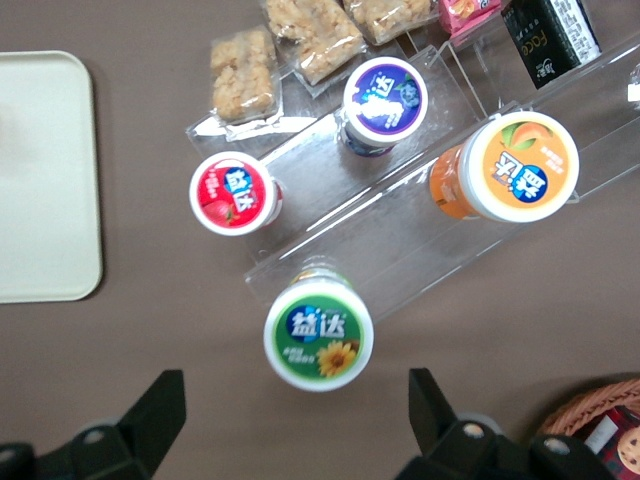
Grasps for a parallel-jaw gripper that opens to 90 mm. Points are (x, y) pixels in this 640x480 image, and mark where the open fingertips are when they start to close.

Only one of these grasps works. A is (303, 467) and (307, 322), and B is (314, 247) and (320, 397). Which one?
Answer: B

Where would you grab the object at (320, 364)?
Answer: [[252, 317], [386, 328]]

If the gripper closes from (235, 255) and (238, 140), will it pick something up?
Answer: Yes

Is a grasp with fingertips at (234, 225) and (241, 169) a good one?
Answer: No

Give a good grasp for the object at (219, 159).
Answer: [[225, 247], [259, 147]]

